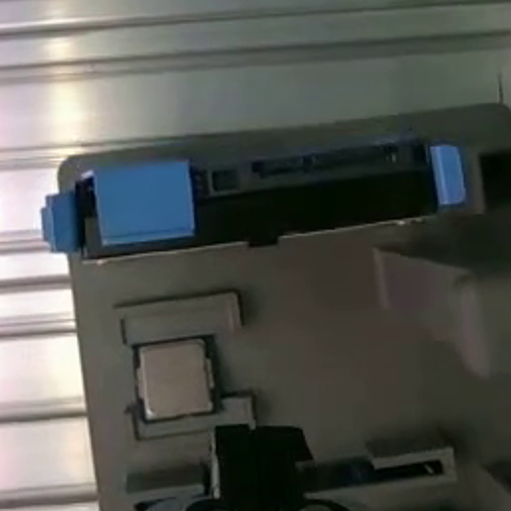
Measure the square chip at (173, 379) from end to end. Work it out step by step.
True span: about 3.4 cm
Endpoints: (137, 385), (212, 374)
Span in pixels = sqrt((212 - 137)^2 + (385 - 374)^2) = 76 px
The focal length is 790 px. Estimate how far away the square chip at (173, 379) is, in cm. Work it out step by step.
Distance from the camera = focal length * true span / span in pixels = 790 * 3.4 / 76 = 35.3 cm
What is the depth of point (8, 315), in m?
0.372
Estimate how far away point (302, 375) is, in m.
0.364
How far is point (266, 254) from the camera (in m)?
0.366
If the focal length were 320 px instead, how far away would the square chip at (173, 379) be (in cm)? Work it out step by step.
Distance from the camera = focal length * true span / span in pixels = 320 * 3.4 / 76 = 14.3 cm
